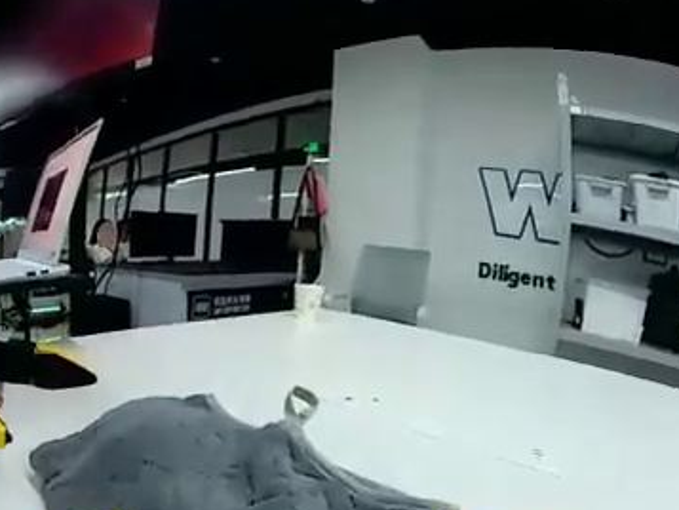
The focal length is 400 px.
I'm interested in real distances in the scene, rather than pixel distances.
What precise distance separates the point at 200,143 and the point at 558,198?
3.919 metres

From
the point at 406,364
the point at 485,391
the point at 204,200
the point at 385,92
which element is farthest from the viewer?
the point at 204,200

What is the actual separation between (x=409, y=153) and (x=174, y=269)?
68.50 inches

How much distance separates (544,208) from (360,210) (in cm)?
125.3

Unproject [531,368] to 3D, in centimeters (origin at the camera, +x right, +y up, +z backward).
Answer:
(39.0, -20.1, -71.8)

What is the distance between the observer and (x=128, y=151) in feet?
16.425

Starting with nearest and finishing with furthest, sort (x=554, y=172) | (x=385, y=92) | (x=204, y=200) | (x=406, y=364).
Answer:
(x=406, y=364), (x=554, y=172), (x=385, y=92), (x=204, y=200)

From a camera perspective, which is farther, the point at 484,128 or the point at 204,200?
the point at 204,200

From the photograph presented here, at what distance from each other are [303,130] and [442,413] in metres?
3.732

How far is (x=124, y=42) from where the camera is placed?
1.563ft

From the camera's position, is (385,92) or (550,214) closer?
(550,214)

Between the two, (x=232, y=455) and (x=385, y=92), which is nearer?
(x=232, y=455)

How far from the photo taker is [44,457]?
0.186 metres

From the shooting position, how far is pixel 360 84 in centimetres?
280.1

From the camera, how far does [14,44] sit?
552 mm

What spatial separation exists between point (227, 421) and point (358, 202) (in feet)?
8.422

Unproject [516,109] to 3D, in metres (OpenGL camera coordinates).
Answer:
(1.228, 1.042, -2.465)

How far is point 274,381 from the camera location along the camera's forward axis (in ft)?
1.615

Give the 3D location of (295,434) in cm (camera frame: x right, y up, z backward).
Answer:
(-2.4, -10.6, -22.0)

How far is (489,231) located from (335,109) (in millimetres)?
1383

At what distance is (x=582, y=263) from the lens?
7.297 feet

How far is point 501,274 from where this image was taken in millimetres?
2514

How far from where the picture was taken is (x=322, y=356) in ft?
2.127
